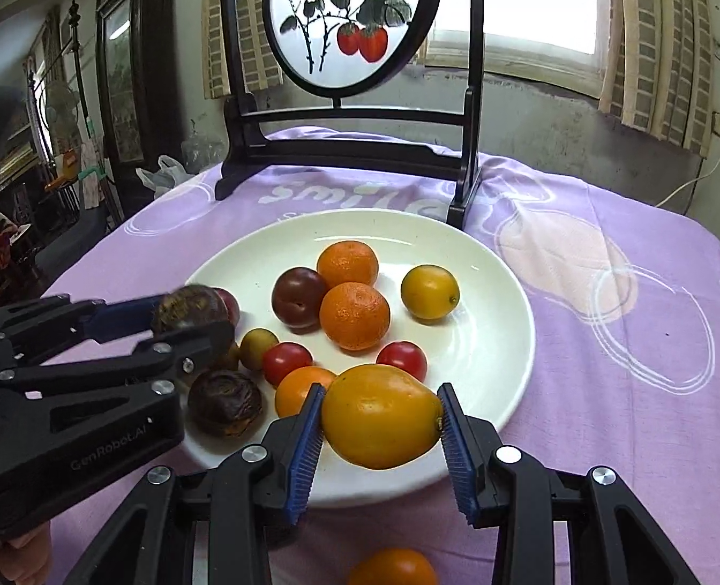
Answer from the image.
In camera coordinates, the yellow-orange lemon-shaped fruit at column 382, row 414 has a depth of 4 inches.
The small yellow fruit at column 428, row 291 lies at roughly 8 inches from the camera.
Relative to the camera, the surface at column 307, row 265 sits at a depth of 11 inches.
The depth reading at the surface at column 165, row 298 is 6 inches.
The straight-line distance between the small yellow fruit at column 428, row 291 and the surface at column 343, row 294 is 2 inches.
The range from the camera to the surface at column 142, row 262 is 13 inches.
